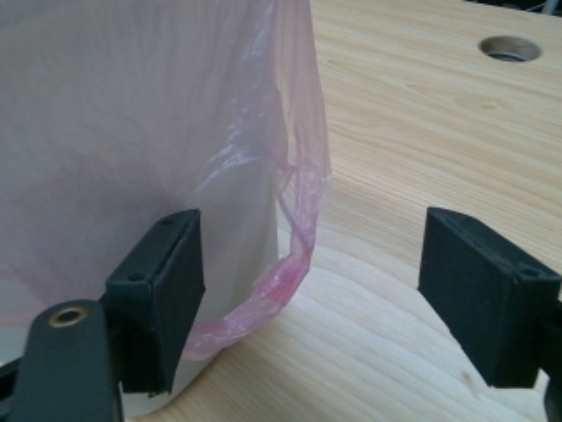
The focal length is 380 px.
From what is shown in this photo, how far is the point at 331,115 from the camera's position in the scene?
0.28 m

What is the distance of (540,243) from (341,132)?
138mm

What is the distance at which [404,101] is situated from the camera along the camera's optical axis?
29.1 cm

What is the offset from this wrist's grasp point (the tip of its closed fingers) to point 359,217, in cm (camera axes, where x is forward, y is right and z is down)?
(10.7, 3.6, -0.3)

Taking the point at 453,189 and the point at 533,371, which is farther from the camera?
the point at 453,189

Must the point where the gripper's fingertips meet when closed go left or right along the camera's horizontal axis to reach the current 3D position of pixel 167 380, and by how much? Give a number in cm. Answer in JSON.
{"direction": "left", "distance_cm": 3.0}

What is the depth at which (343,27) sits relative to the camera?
0.38m

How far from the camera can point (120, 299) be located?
0.221ft

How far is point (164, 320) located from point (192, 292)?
19mm

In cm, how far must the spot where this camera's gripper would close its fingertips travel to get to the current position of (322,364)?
8.1

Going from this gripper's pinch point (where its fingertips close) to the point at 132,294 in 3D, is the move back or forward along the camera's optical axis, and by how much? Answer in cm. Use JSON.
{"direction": "back", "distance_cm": 4.6}

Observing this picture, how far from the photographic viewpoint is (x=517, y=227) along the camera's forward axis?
20.7 cm

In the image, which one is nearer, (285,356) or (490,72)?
(285,356)

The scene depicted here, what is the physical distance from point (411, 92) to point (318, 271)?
180mm

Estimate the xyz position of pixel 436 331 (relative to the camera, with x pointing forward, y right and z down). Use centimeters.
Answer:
(17.2, 7.0, 5.4)

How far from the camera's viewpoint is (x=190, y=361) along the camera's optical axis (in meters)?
0.15

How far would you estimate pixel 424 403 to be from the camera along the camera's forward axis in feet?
0.50

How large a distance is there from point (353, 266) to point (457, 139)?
12.7 centimetres

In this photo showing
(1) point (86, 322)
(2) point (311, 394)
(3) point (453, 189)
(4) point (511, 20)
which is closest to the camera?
(1) point (86, 322)

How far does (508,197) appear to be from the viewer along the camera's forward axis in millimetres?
221

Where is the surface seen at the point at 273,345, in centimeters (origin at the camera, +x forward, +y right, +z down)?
(17.3, -0.4, 6.1)

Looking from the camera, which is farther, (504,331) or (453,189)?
(453,189)

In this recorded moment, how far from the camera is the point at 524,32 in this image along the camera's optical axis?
0.35m

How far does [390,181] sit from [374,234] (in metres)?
0.04

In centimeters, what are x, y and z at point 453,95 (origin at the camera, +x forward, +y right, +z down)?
(29.2, 13.3, -8.8)

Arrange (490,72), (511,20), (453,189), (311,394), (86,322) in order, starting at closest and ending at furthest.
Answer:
(86,322) → (311,394) → (453,189) → (490,72) → (511,20)
